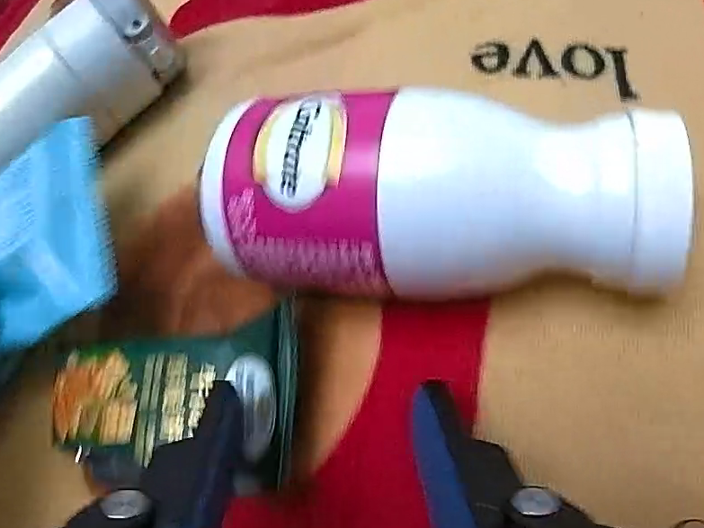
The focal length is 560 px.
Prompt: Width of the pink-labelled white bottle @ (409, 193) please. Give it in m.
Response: 0.046 meters

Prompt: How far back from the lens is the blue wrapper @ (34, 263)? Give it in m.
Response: 0.146 meters

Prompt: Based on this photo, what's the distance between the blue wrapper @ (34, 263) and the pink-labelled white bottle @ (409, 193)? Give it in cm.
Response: 10.7 centimeters

